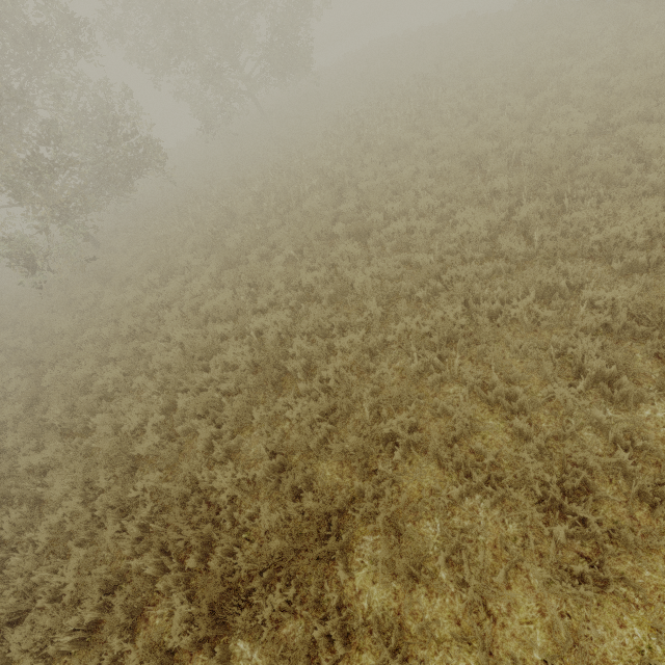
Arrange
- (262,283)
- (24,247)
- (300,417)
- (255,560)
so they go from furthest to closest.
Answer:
1. (24,247)
2. (262,283)
3. (300,417)
4. (255,560)

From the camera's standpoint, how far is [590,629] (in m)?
2.97

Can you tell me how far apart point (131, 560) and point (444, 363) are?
5703 mm

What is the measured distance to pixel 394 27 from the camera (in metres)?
34.1

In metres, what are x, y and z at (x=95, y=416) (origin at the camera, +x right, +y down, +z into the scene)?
(-5.48, 1.93, 7.67)

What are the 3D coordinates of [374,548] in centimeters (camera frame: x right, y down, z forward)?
(51, 260, 401)

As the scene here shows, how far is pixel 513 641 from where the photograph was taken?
10.2 feet

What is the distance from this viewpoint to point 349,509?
423cm

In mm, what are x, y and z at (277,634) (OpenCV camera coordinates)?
(-623, 3447, 3797)

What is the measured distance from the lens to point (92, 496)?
609 cm

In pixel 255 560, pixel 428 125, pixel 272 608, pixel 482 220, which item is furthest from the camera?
pixel 428 125

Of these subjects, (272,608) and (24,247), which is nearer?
(272,608)

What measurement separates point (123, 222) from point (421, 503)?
20.8 metres

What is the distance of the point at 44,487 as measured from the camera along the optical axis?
6.45m

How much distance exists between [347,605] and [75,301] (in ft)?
44.6

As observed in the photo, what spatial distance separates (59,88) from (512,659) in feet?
77.4

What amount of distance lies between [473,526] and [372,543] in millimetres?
1225

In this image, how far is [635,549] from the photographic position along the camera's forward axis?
320 cm

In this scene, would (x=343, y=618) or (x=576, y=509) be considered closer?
(x=576, y=509)

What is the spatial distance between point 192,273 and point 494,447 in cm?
966

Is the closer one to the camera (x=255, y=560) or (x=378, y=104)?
(x=255, y=560)

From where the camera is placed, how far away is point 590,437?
394 cm

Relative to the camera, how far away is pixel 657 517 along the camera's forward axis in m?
3.29
